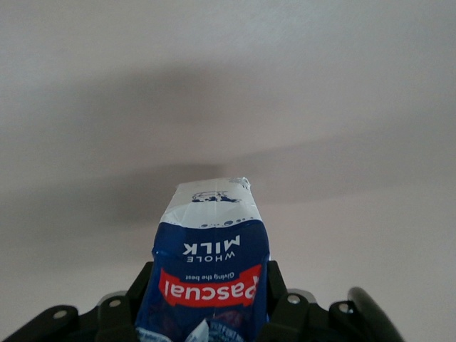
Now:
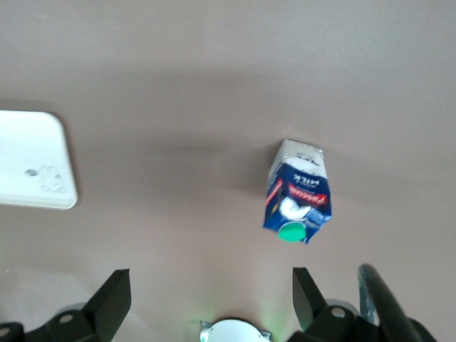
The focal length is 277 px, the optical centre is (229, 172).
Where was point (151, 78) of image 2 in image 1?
out of view
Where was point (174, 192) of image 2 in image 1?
[92, 262]
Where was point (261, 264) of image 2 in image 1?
hidden
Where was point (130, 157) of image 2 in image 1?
[13, 232]
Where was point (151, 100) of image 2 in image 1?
[12, 148]
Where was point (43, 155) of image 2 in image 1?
out of view
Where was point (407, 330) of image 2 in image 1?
on the gripper
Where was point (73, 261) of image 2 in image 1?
out of view
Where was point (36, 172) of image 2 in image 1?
out of view
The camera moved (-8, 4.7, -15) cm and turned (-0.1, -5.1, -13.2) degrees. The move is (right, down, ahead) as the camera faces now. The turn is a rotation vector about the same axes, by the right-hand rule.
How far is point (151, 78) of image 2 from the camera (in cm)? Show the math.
In image 1: out of view, so can't triangulate
Depth ≈ 49.8 cm
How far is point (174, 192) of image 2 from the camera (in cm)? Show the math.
In image 1: (92, 262)
Lens distortion: small
Corrected for the turn = (92, 262) rotated by (0.1, 5.1, 13.2) degrees = (105, 228)
Parallax in x = 105 - 174 = -69 px
Pixels from centre = 105 - 229 = -124 px
Depth = (focal length · move right - pixels from centre · move ahead) / parallax = (277 · (-8) - (-124) · (-15)) / (-69) = (-2216 - 1860) / (-69) = -4076 / (-69) = 59.1 cm
